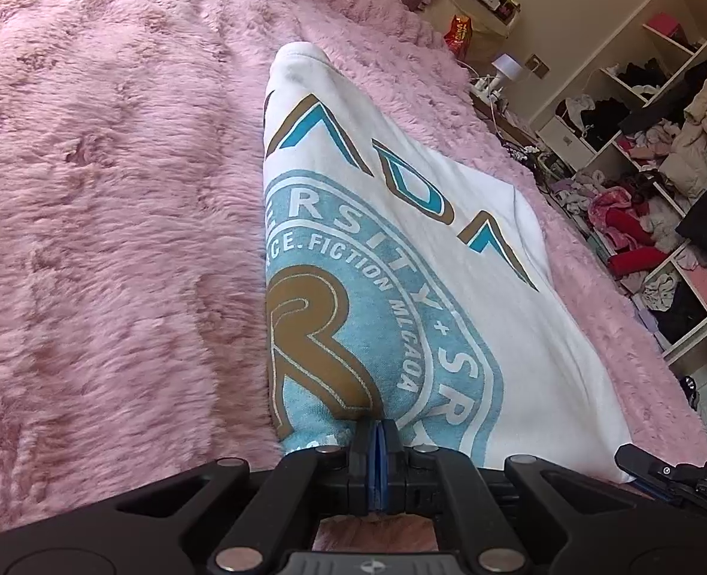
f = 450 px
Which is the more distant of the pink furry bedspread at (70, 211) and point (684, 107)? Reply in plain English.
Comparing how far the pink furry bedspread at (70, 211) and point (684, 107) are from the camera, the farther is point (684, 107).
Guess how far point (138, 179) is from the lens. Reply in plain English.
The camera is separated from point (138, 179) by 7.8 in.
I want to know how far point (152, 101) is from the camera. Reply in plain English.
Relative to the camera, point (152, 101) sits at a depth of 9.8 in.
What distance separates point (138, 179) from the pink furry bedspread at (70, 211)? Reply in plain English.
The direct distance between point (138, 179) and the pink furry bedspread at (70, 211) works out to 1.8 in.
